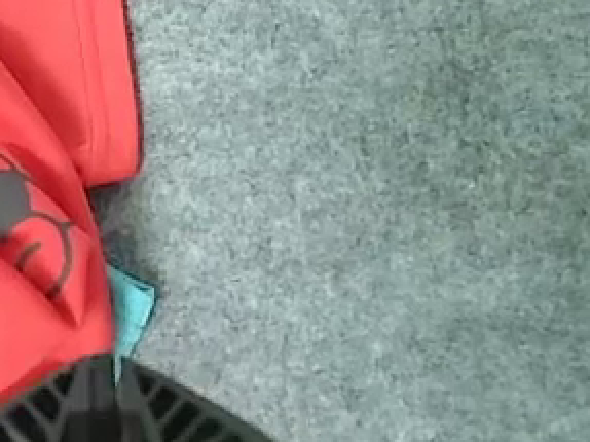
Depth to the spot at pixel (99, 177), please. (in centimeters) ~26.6cm
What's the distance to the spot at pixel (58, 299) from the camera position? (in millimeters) ~225mm
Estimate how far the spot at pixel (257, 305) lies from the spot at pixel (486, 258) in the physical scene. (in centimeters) ~6.7cm
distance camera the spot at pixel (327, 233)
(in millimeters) ~278mm
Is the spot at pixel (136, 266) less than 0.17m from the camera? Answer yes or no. no
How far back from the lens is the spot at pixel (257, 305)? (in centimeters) ~27.7cm
